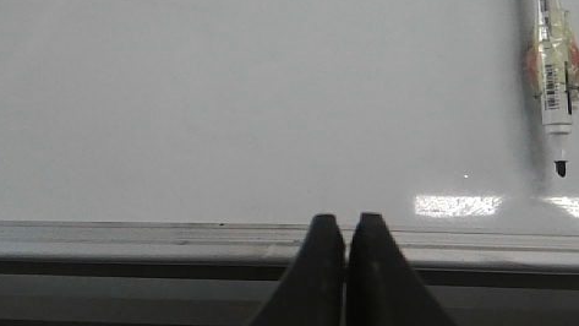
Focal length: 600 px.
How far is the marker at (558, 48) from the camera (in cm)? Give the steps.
Real size ≈ 2.3 cm
Edges: (531, 53), (575, 45)
Apparent size = √((575 − 531)² + (53 − 45)²) = 45 px
Distance from the camera = focal length × real size / apparent size = 600 × 2.3 / 45 = 30.7 cm
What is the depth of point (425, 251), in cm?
31.1
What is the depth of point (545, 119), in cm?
31.0
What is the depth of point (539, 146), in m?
0.325
